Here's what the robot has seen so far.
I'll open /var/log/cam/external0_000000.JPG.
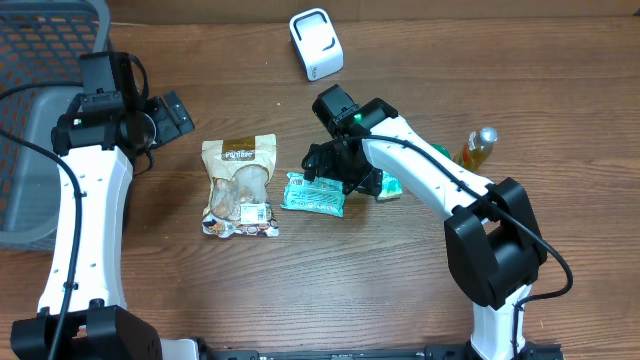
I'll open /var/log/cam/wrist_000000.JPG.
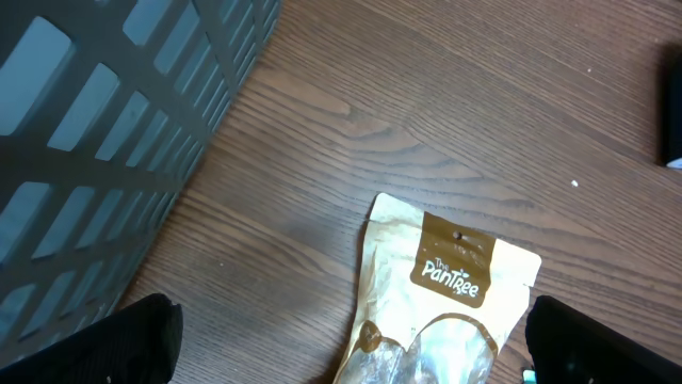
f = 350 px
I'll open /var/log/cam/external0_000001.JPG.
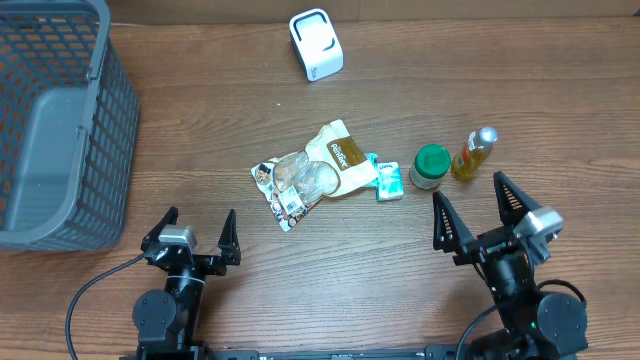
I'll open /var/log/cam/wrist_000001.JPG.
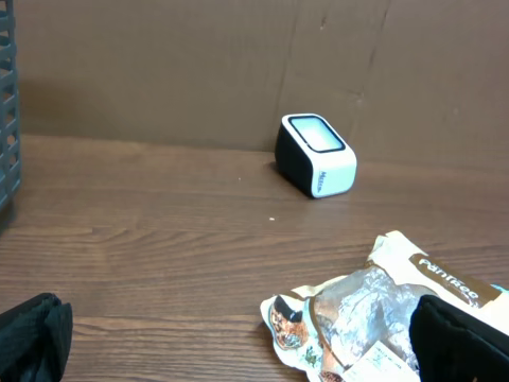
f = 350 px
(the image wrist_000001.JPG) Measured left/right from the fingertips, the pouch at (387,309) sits 130 mm right.
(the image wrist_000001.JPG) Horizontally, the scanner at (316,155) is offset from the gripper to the right.
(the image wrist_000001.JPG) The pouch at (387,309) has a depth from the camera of 280 mm.
